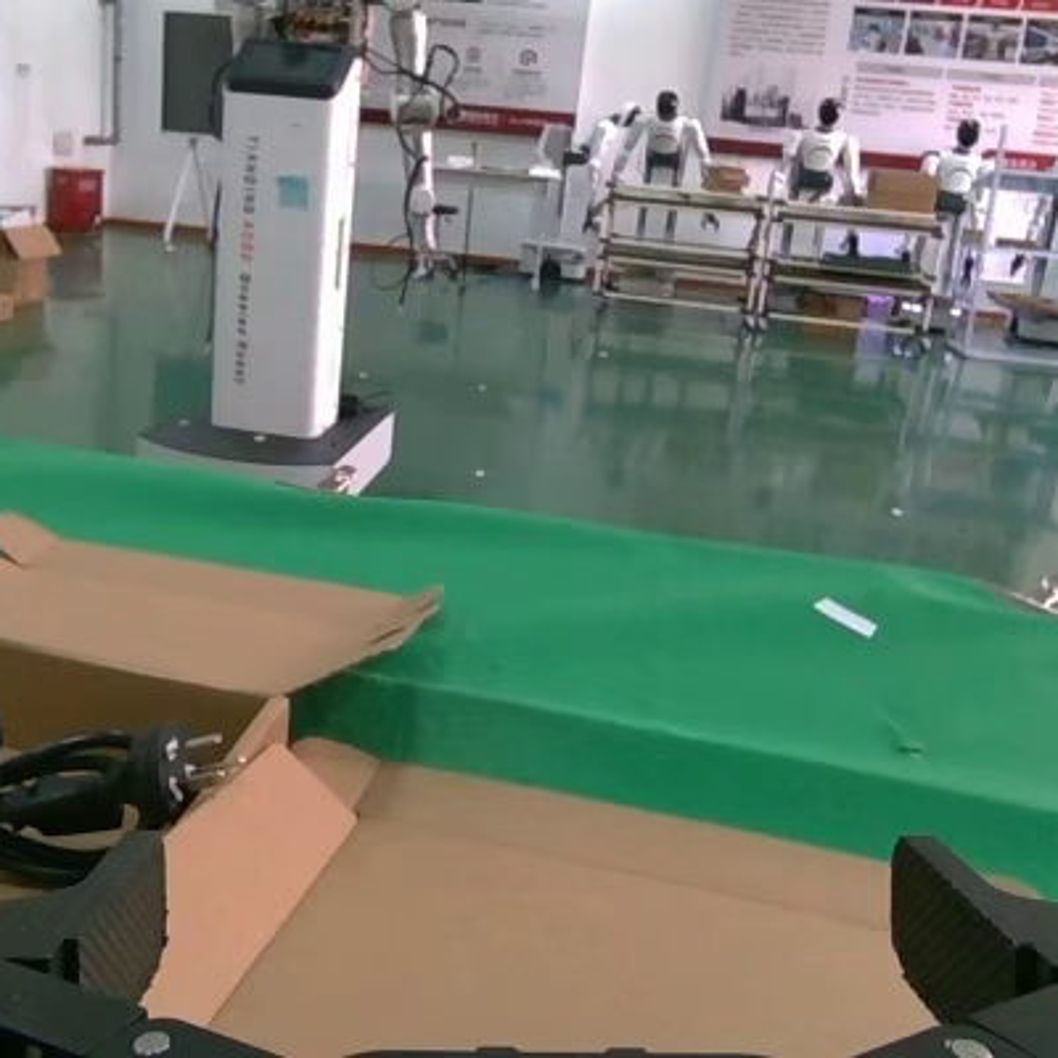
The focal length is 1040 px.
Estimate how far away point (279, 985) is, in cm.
32.6
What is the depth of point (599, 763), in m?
0.49
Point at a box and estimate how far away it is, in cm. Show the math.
Location: (895, 191)
Opposite edges: (867, 188), (938, 194)
Apparent size = sqrt((938 - 867)**2 + (194 - 188)**2) = 71 px
Physical size ~ 36.8 cm
Distance = focal length * physical size / apparent size = 1040 * 36.8 / 71 = 539.0 cm
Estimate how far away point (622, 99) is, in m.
6.40
